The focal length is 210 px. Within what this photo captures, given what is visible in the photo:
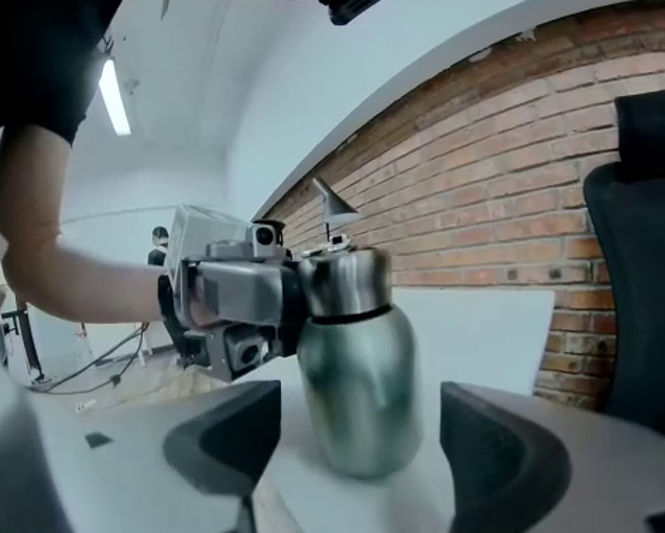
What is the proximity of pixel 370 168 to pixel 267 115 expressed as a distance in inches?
46.59

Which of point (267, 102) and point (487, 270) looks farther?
point (267, 102)

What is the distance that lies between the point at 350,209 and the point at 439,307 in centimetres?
44.7

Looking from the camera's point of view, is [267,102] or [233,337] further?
[267,102]

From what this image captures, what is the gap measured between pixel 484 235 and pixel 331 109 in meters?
0.78

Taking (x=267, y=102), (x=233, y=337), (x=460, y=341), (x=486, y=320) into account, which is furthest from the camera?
(x=267, y=102)

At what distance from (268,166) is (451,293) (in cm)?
148.0

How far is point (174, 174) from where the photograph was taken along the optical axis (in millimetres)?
3085

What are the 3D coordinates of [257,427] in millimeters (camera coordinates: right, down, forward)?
(-29, 59, 66)

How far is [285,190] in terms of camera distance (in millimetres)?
1471

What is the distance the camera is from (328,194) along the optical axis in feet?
2.65

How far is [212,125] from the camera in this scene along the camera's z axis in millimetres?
2876

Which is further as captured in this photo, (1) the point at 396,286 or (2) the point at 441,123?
(1) the point at 396,286

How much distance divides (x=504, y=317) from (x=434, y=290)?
323 mm

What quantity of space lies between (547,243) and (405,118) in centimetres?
61.8

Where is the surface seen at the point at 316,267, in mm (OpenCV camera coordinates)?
(-8, 1, 113)

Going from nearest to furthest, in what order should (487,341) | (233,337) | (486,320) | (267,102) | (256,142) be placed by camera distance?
(233,337), (487,341), (486,320), (267,102), (256,142)

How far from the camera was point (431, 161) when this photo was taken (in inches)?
24.24

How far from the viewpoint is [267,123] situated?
1.47 m

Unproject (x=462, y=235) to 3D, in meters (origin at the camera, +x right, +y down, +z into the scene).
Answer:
(0.380, -0.096, 0.562)

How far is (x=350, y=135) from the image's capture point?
0.87 meters

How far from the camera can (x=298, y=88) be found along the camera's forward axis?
1.03m

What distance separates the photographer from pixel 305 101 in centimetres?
97.6
